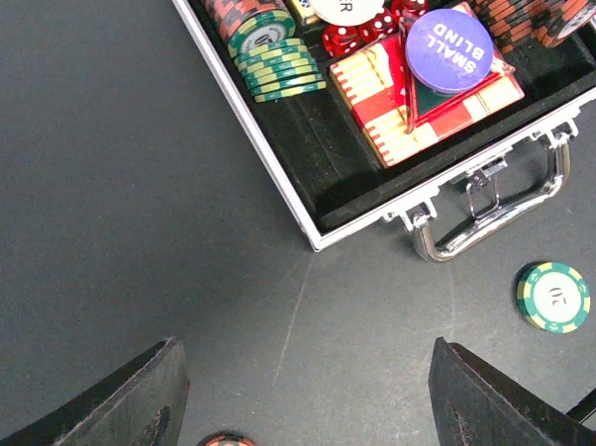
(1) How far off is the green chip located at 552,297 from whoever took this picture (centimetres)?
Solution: Looks like 21.4 centimetres.
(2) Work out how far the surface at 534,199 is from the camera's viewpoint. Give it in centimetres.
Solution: 22.1 centimetres from the camera.
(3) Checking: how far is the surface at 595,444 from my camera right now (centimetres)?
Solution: That's 5.0 centimetres.
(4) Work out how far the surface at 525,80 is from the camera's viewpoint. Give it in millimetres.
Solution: 237 millimetres from the camera.
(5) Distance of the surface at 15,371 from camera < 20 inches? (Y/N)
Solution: Y.
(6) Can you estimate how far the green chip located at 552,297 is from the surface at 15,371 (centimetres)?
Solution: 29.7 centimetres
